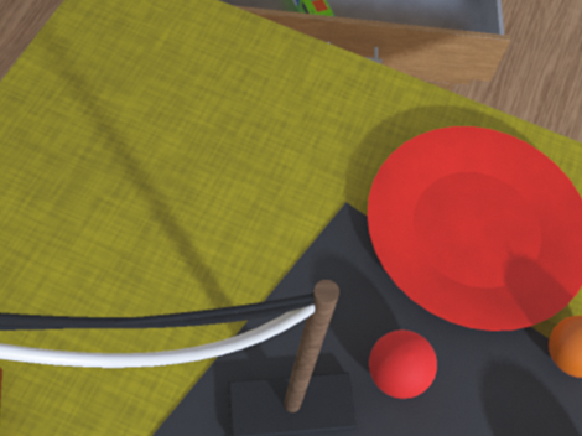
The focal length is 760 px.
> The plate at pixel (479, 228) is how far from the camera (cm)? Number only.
86.3
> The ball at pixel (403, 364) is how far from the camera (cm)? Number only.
71.6
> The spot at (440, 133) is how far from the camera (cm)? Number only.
90.4
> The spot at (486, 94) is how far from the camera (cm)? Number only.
195.3
